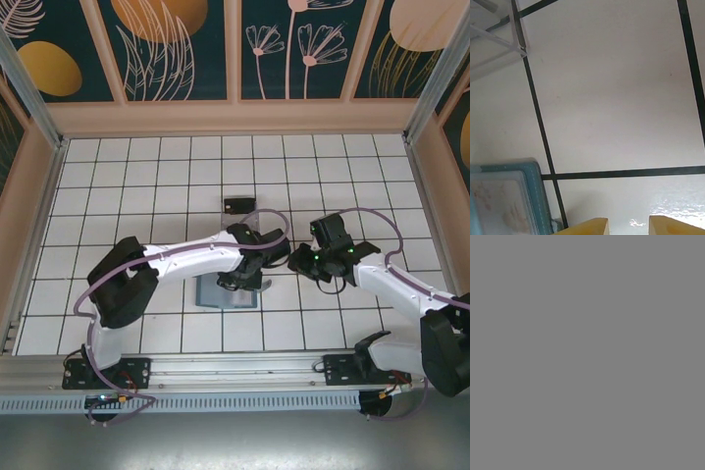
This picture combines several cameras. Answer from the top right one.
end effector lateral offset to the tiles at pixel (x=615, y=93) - Left: 0.6 centimeters.
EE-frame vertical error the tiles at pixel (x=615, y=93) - Up: 2.1 centimeters.
